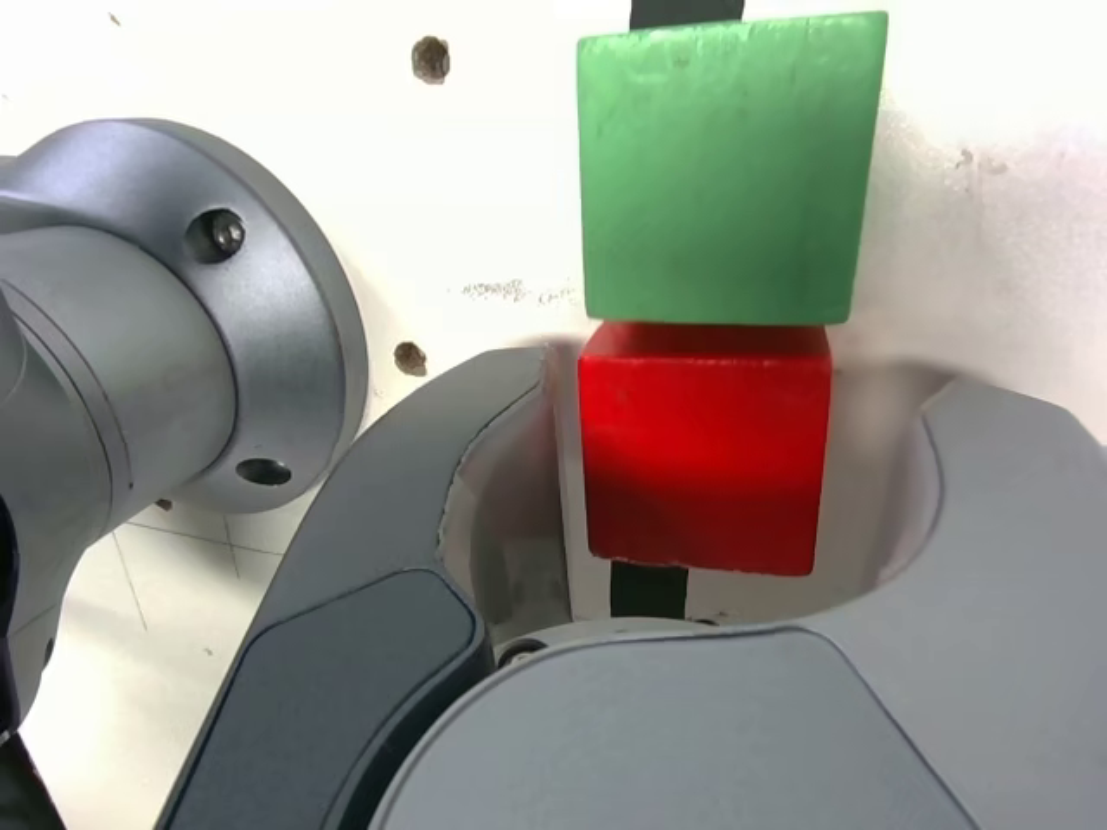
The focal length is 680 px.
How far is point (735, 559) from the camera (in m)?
0.116
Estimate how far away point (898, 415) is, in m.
0.140
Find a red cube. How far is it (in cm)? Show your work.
Pixel: (703, 443)
Edges: (582, 447), (824, 452)
Apparent size = √((824 − 582)² + (452 − 447)²) = 242 px
Real size ≈ 3.9 cm
Distance = focal length × real size ÷ apparent size = 680 × 3.9 ÷ 242 = 11.0 cm
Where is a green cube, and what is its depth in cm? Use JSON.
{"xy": [727, 163], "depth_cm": 9.2}
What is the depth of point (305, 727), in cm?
6.1
